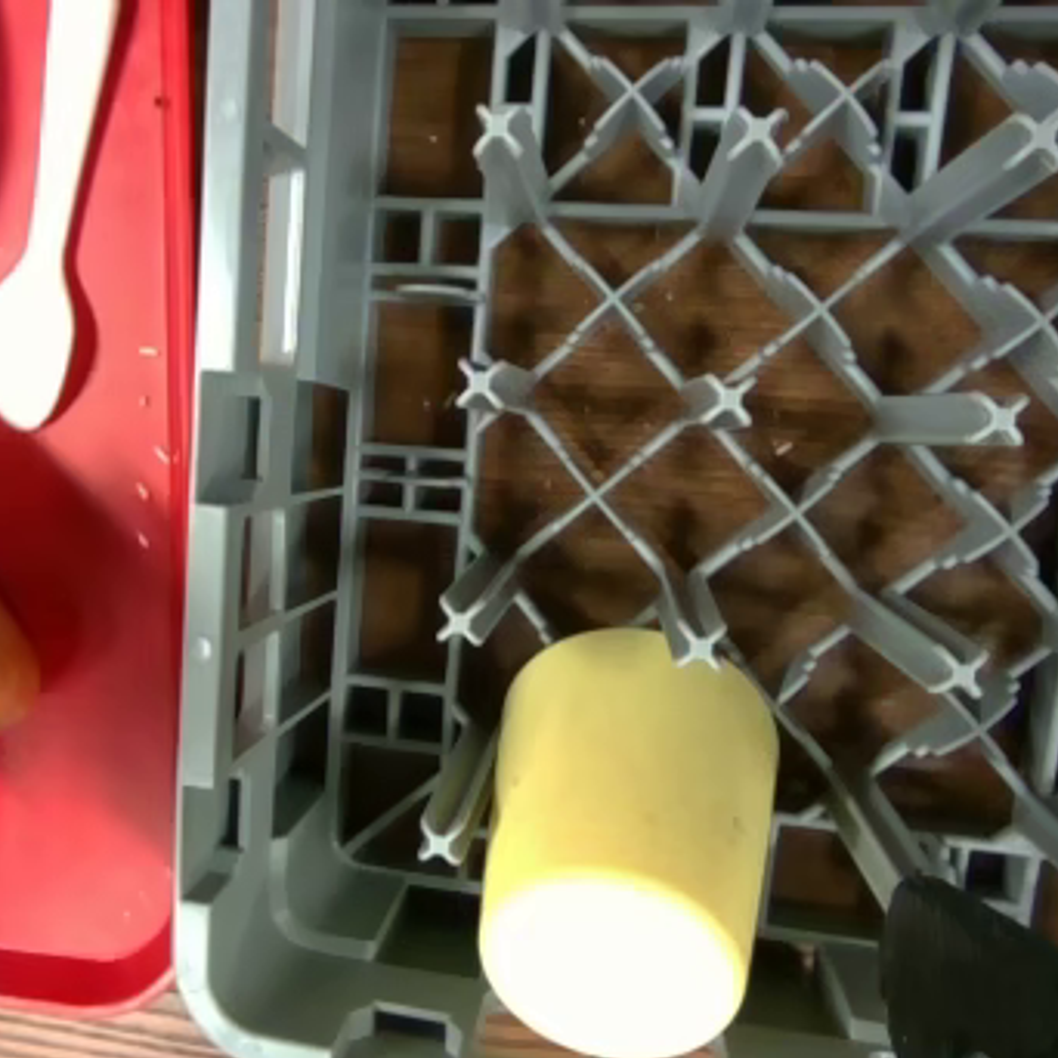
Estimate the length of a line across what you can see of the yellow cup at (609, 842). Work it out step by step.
True size ≈ 6.2 cm
Endpoints: (493, 831), (767, 858)
Size in the image = √((767 - 493)² + (858 - 831)²) = 275 px
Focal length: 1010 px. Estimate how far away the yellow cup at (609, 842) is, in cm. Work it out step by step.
Distance from the camera = focal length × true size / size in the image = 1010 × 6.2 / 275 = 22.8 cm
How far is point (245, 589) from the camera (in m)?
0.25
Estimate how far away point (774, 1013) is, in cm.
26.5
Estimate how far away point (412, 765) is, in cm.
31.3
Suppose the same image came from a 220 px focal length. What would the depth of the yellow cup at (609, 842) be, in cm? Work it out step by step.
Distance from the camera = focal length × true size / size in the image = 220 × 6.2 / 275 = 5.0 cm
